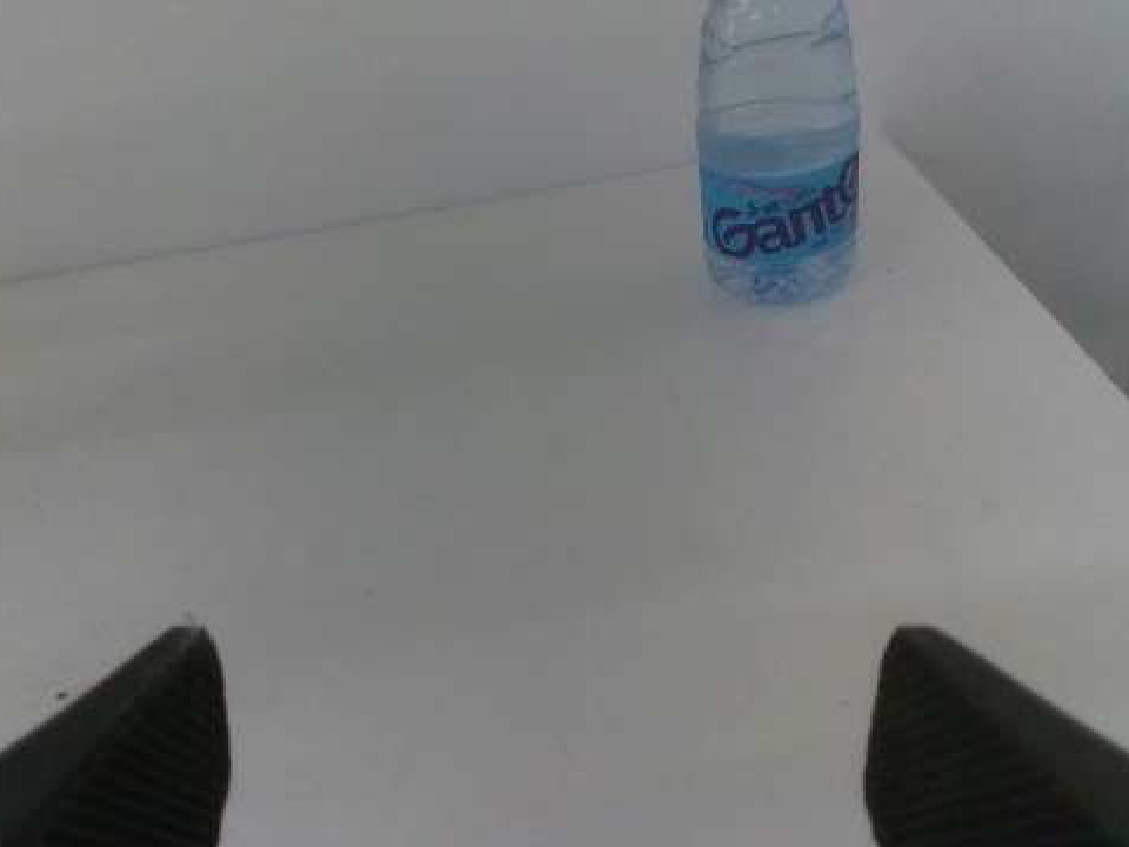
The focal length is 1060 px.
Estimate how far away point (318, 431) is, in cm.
44.4
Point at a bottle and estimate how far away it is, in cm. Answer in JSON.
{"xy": [777, 118], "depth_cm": 42.0}
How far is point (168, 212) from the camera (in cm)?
63.3
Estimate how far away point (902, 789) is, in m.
0.110
